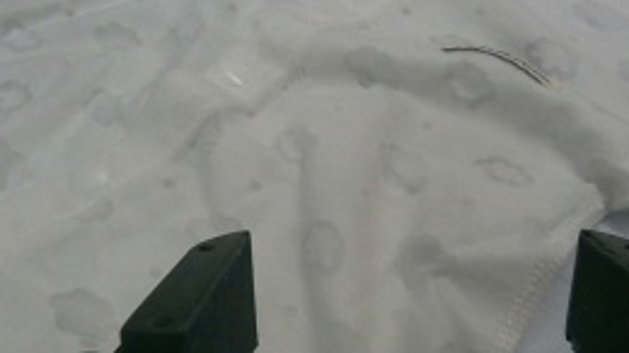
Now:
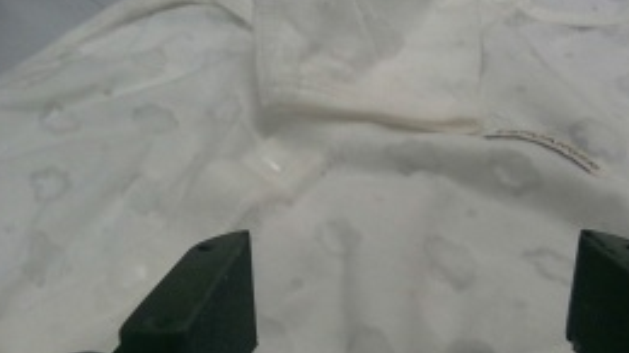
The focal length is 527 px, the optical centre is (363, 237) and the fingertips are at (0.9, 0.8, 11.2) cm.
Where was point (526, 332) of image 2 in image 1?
[472, 226]
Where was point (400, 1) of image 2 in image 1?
out of view
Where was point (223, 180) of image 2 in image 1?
[184, 86]
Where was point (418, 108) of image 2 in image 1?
[380, 27]
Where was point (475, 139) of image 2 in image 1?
[433, 52]
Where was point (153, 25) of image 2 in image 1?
out of view
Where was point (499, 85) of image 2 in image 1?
[459, 8]
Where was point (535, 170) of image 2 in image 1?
[490, 83]
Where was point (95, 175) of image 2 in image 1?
[57, 89]
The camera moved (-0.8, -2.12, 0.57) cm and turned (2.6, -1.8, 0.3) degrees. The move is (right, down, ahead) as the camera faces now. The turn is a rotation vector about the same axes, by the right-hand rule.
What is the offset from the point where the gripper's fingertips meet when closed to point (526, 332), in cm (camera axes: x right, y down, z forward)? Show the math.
Match in image 1: (472, 226)
Lens distortion: small
Corrected for the turn = (472, 226) rotated by (-2.6, 1.8, -0.3) degrees = (489, 249)
Disparity in y = 249 − 332 = -83 px
Pixels from centre = 249 − 237 = 12 px
Depth = (focal length × move down − pixels from centre × move ahead) ÷ disparity = (527 × (-2.12) − 12 × 0.57) ÷ (-83) = (-1117.24 − 6.84) ÷ (-83) = -1124.08 ÷ (-83) = 13.5 cm
Right of the camera = (x − centre x) × depth ÷ focal length = (526 − 363) × 13.5 ÷ 527 = 4.2 cm
Down from the camera = (y − centre y) × depth ÷ focal length = (332 − 237) × 13.5 ÷ 527 = 2.4 cm
From the fingertips = (right, down, depth) − fingertips = (4.2, 2.4, 13.5) − (0.9, 0.8, 11.2) = (3.3, 1.6, 2.3) cm
Is that point where the fingertips would close? no
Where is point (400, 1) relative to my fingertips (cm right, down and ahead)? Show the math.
Match in image 1: out of view, so can't triangulate
Depth ≈ 20.9 cm
Right of the camera = (x − centre x) × depth ÷ focal length = (400 − 363) × 20.9 ÷ 527 = 1.5 cm
Down from the camera = (y − centre y) × depth ÷ focal length = (1 − 237) × 20.9 ÷ 527 = -9.4 cm
From the fingertips = (right, down, depth) − fingertips = (1.5, -9.4, 20.9) − (0.9, 0.8, 11.2) = (0.6, -10.2, 9.7) cm
Is that point where the fingertips would close? no
